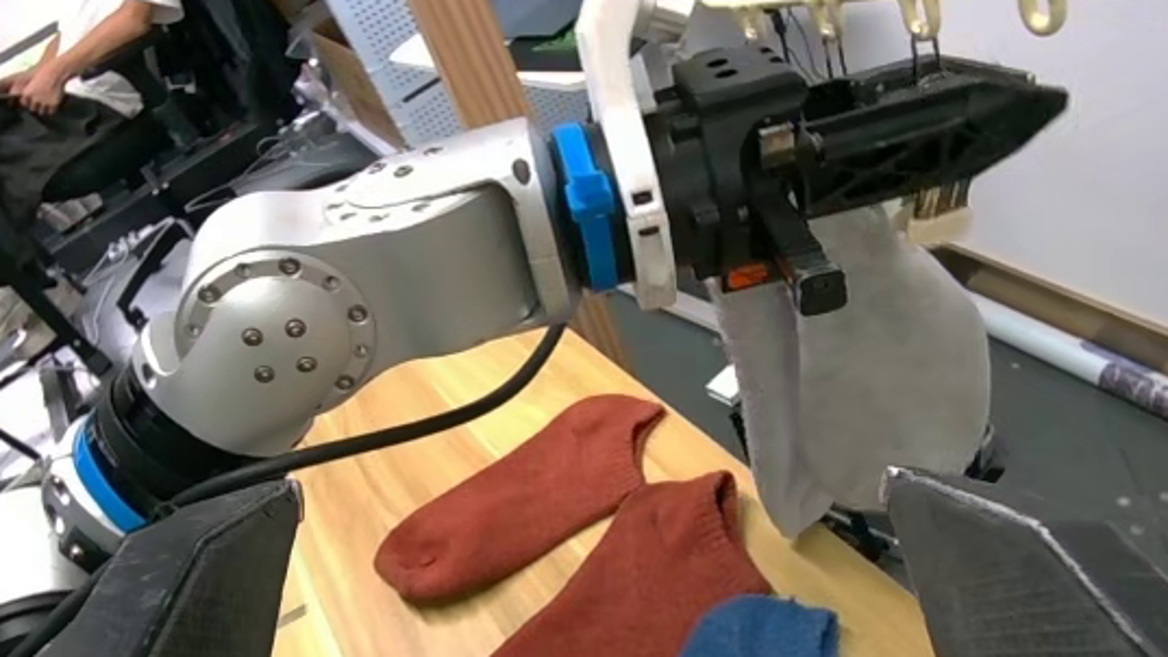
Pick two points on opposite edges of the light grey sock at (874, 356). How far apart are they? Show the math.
True span ≈ 9.8 cm
Edge pixels: (741, 401), (982, 320)
Apparent span = sqrt((982 - 741)^2 + (401 - 320)^2) = 254 px
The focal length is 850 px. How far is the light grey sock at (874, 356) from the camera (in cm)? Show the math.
Depth = focal length * true span / apparent span = 850 * 9.8 / 254 = 32.8 cm
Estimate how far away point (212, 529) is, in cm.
8.1
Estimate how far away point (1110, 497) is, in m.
0.976
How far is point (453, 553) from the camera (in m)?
0.481
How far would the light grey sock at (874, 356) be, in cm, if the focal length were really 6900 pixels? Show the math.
Depth = focal length * true span / apparent span = 6900 * 9.8 / 254 = 266.2 cm
